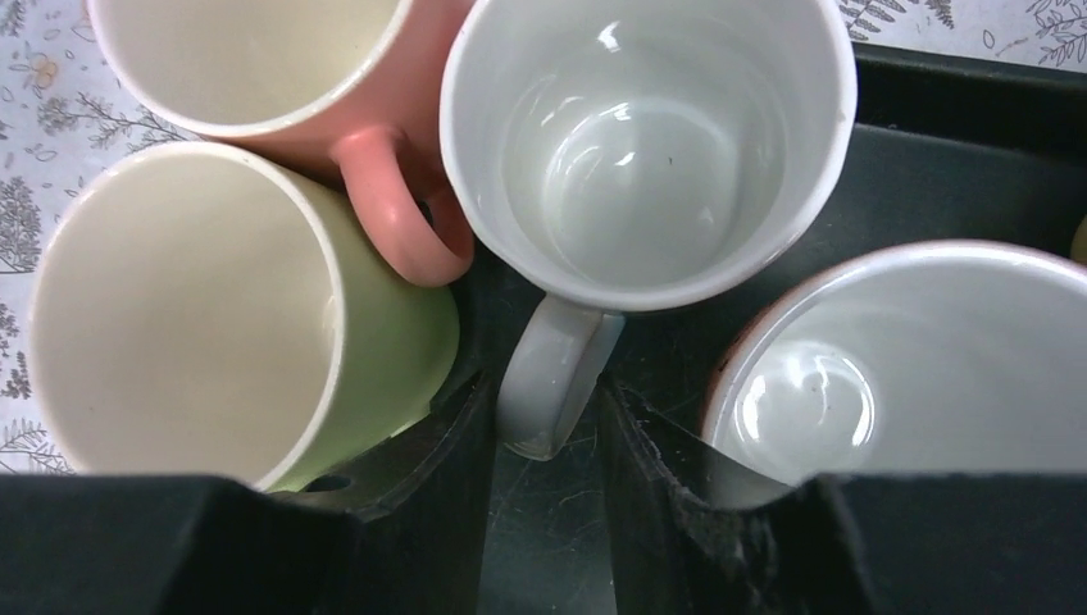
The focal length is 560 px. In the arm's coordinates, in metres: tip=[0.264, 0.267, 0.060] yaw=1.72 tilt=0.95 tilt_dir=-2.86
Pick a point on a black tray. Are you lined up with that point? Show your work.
Black tray: at (968, 150)
Spot straight below the gripper: (545, 381)
Offset right in the picture ≈ 0.132 m
Offset up in the picture ≈ 0.074 m
Picture right, in the arm's axes = (cos(yaw), sin(yaw)) = (cos(1.72), sin(1.72)) = (-0.149, 0.989)
Picture up, in the arm's axes = (-sin(yaw), cos(yaw)) = (-0.989, -0.149)
Move = offset right × picture right + offset up × picture up = 0.132 × (-0.149, 0.989) + 0.074 × (-0.989, -0.149) = (-0.093, 0.120) m
New position = tip + move = (0.264, 0.267) + (-0.093, 0.120) = (0.171, 0.387) m
Distance to move = √((-0.093)² + 0.120²) = 0.152 m
Lined up (within 0.02 m)? 0.152 ≥ 0.02, so no
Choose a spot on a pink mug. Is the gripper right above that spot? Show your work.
Pink mug: at (296, 80)
Spot straight below the gripper: (545, 381)
Offset right in the picture ≈ -0.080 m
Offset up in the picture ≈ 0.094 m
Picture right, in the arm's axes = (cos(yaw), sin(yaw)) = (cos(1.72), sin(1.72)) = (-0.149, 0.989)
Picture up, in the arm's axes = (-sin(yaw), cos(yaw)) = (-0.989, -0.149)
Move = offset right × picture right + offset up × picture up = -0.080 × (-0.149, 0.989) + 0.094 × (-0.989, -0.149) = (-0.081, -0.093) m
New position = tip + move = (0.264, 0.267) + (-0.081, -0.093) = (0.183, 0.174) m
Distance to move = √((-0.081)² + (-0.093)²) = 0.123 m
Lined up (within 0.02 m)? 0.123 ≥ 0.02, so no
